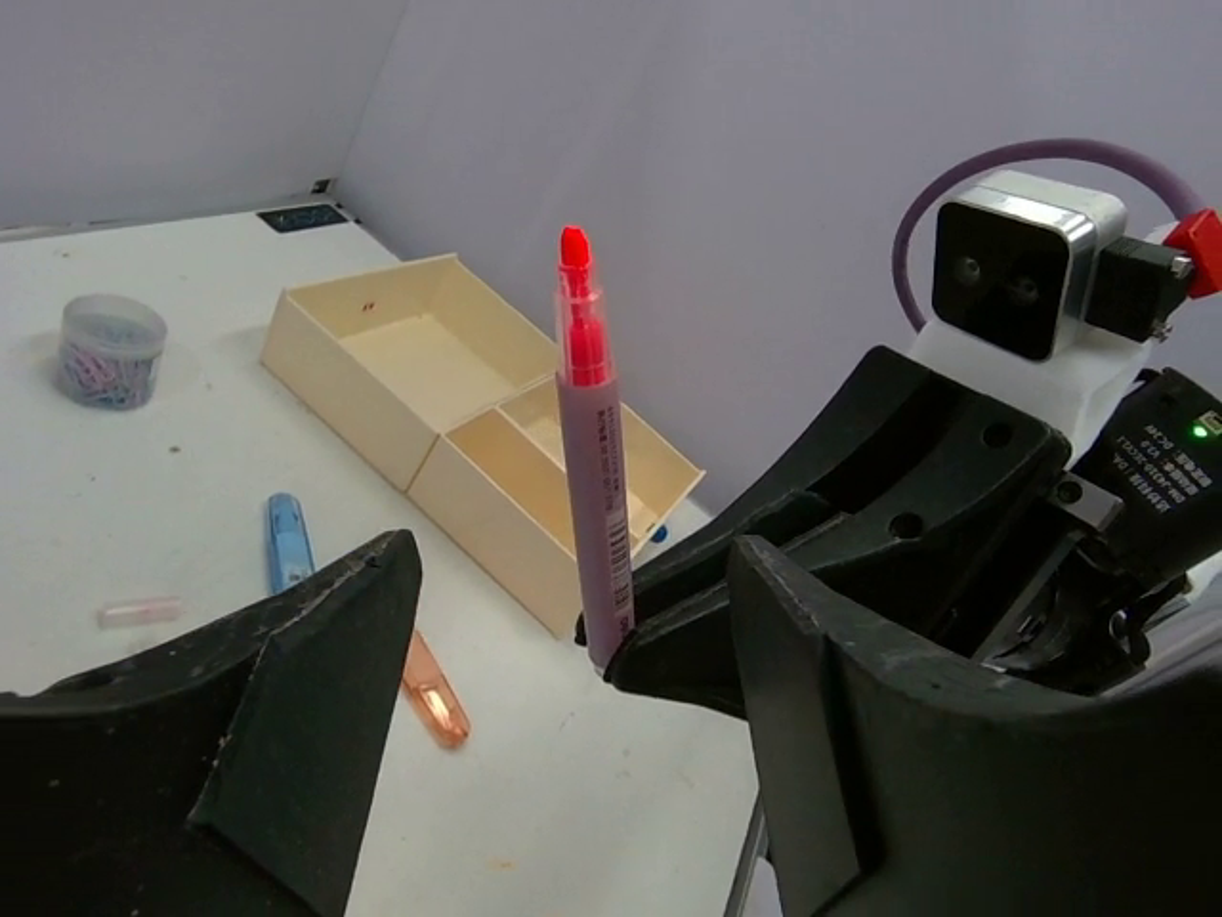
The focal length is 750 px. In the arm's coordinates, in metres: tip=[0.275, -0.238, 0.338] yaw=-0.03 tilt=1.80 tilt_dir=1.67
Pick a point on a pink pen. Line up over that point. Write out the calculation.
Pink pen: at (604, 612)
Spot straight below the gripper: (569, 549)
Error right in the image ≈ 0.015 m
Error up in the image ≈ 0.000 m
Image right, in the arm's axes = (cos(yaw), sin(yaw)) = (cos(-0.03), sin(-0.03)) = (1.000, -0.030)
Image up, in the arm's axes = (-sin(yaw), cos(yaw)) = (0.030, 1.000)
Move = error right × image right + error up × image up = 0.015 × (1.000, -0.030) + 0.000 × (0.030, 1.000) = (0.015, 0.000) m
New position = tip + move = (0.275, -0.238) + (0.015, 0.000) = (0.290, -0.238) m
Length of the move = √(0.015² + 0.000²) = 0.015 m
Lined up to begin with (within 0.02 m)? 0.015 < 0.02, so yes
